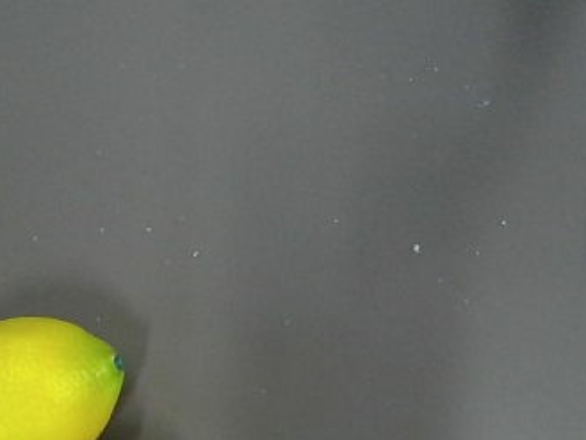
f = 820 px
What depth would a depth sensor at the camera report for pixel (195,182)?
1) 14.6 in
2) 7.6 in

1

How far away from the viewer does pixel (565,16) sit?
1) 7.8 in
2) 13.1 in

2

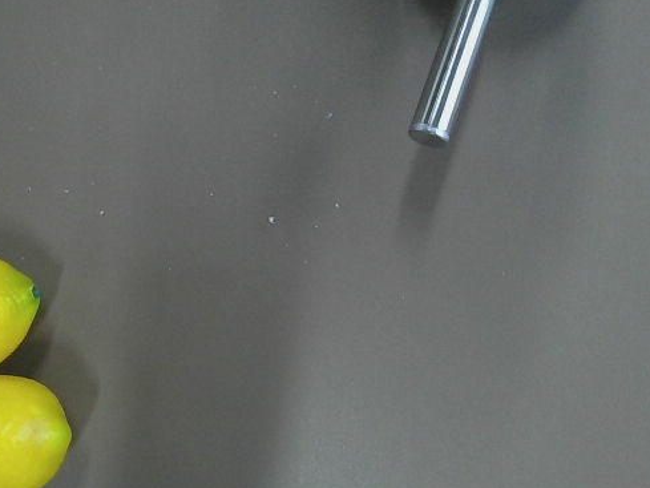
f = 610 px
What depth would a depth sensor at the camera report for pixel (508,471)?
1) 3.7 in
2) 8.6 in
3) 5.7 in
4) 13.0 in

4

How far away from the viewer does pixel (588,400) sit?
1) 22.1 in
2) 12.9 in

2

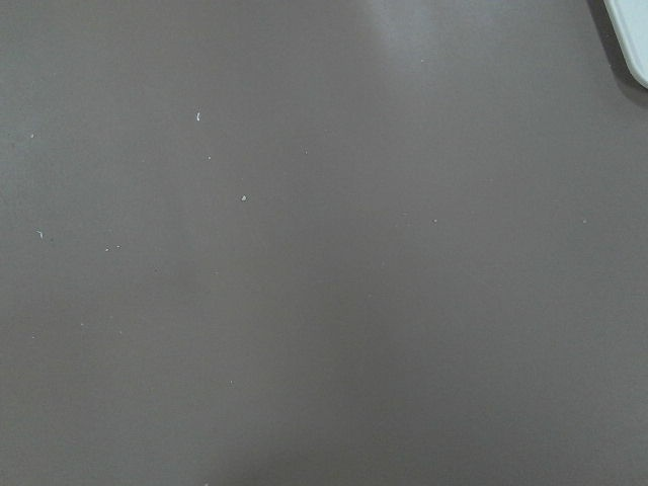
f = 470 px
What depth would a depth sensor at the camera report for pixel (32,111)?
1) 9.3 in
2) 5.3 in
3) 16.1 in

3

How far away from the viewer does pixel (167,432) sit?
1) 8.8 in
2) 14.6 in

2

